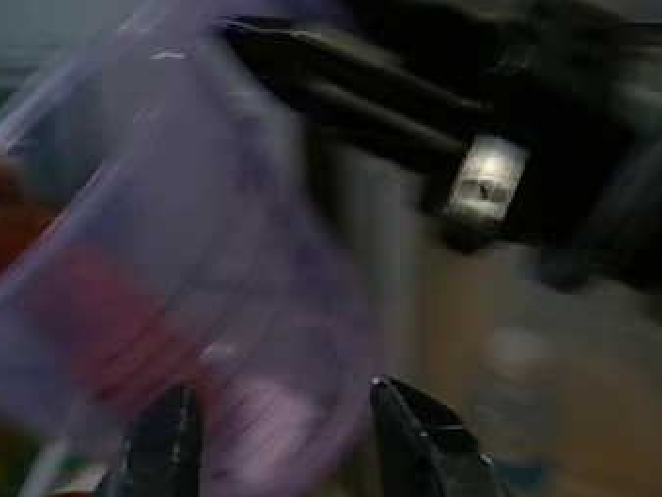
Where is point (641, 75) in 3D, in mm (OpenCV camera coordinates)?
(72, -40, 200)

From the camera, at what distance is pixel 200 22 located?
0.688 ft

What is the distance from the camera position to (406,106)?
217 millimetres

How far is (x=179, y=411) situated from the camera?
9.5 cm

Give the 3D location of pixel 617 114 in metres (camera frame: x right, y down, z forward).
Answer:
(0.065, -0.030, 0.194)

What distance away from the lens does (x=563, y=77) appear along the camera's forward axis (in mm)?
198

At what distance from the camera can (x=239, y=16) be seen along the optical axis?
0.697 feet

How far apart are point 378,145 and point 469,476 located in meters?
0.15

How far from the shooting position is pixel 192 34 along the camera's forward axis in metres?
0.21

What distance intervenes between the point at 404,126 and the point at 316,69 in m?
0.03

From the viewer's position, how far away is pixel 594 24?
0.680ft

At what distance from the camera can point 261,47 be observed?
0.700 ft

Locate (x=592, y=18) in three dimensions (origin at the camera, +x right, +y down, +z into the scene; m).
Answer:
(0.065, -0.058, 0.215)

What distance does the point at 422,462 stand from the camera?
8.8cm
